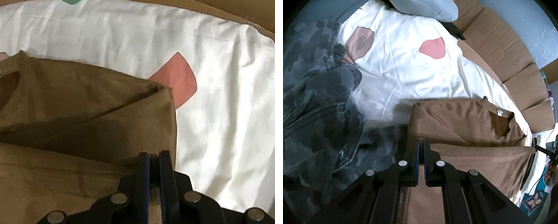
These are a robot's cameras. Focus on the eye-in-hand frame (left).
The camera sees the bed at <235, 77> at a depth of 204 millimetres.
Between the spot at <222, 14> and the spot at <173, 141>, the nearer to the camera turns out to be the spot at <173, 141>.
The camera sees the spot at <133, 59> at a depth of 237 millimetres.
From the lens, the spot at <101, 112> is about 225 millimetres away.
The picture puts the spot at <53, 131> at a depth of 231 millimetres.
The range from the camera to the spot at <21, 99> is 253 millimetres.
